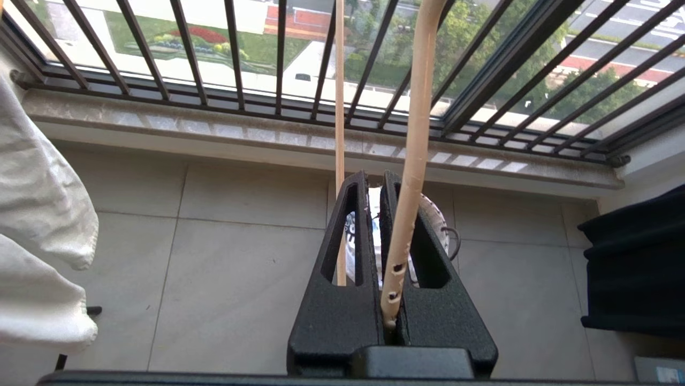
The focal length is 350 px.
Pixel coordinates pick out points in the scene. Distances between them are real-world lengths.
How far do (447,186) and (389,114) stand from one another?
21.63 inches

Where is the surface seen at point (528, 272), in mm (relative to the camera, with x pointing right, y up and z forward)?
(835, -340, 1568)

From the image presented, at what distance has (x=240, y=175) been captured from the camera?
1432mm

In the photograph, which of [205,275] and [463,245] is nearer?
[205,275]

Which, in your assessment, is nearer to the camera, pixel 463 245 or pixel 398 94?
pixel 398 94

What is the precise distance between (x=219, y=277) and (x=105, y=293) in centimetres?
38.5

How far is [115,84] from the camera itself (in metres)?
1.126

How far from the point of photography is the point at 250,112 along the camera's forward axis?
119.8cm

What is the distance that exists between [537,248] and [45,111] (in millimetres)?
1992

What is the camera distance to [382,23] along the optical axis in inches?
33.87

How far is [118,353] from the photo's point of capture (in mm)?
1174

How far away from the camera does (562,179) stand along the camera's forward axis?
56.81 inches

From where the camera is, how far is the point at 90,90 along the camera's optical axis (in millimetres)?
1106

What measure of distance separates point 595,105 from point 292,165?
1.094m

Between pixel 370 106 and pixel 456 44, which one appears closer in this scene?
pixel 456 44

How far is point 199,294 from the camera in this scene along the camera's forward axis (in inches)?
50.24

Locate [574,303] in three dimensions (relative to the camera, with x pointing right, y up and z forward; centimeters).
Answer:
(104.1, -48.0, 156.0)
